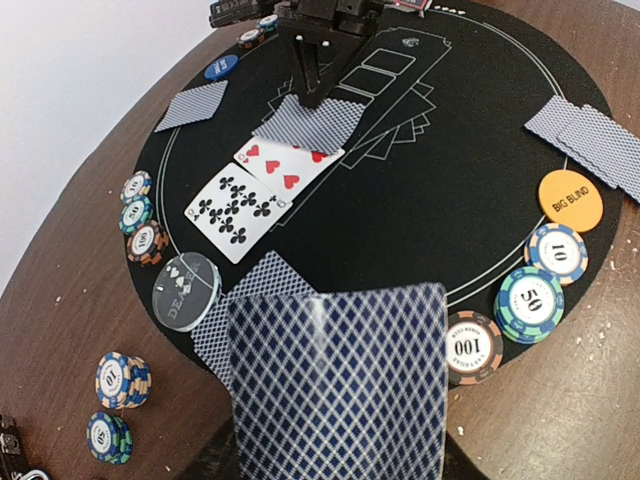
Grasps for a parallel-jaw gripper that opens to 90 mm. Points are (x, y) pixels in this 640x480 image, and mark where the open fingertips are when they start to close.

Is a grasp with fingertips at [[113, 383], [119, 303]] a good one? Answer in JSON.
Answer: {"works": false, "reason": "finger_hits_object"}

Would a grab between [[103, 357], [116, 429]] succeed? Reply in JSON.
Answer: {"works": false, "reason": "slips"}

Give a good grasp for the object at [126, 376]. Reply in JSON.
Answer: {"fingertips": [[125, 424], [133, 344]]}

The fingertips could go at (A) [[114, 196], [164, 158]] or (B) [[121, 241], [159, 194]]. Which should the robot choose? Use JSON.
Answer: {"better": "B", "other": "slips"}

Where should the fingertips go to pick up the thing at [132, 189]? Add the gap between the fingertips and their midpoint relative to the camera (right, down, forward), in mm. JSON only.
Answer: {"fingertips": [[119, 237], [162, 199]], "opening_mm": 61, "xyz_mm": [-182, -30, 290]}

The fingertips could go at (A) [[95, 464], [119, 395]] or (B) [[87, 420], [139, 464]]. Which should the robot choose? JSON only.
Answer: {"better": "B", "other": "blocked"}

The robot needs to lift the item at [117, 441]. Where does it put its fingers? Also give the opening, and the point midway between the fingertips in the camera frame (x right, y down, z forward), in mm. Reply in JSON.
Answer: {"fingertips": [[85, 410], [145, 467]], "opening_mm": 87, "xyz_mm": [-173, 149, 201]}

